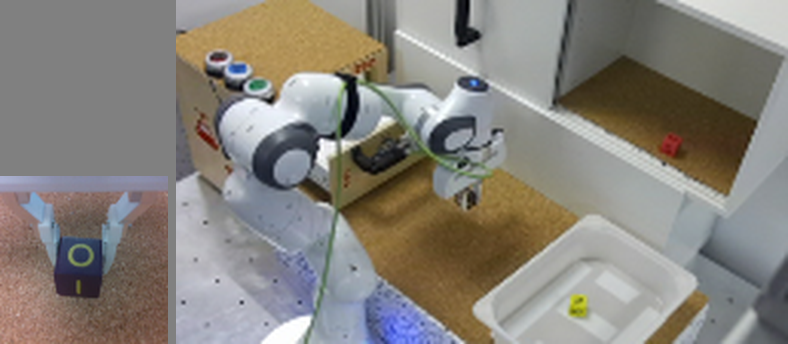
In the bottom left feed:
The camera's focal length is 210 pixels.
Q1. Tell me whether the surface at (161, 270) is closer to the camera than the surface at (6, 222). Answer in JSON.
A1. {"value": true}

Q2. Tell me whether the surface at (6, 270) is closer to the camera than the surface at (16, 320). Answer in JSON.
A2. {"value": false}

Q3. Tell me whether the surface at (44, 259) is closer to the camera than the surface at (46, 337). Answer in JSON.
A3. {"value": false}

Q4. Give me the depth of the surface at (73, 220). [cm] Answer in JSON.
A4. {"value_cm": 31.2}

